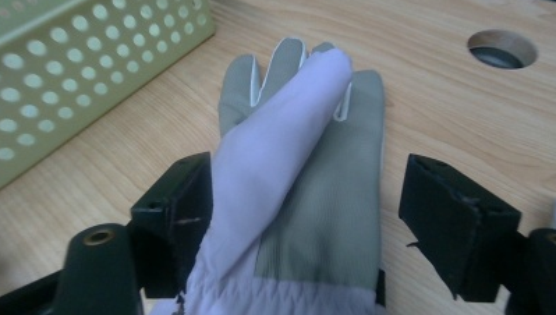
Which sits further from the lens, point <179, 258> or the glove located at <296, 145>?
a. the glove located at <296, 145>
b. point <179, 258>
a
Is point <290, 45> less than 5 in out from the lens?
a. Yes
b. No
b
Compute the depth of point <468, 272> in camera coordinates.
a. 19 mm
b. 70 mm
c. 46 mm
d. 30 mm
b
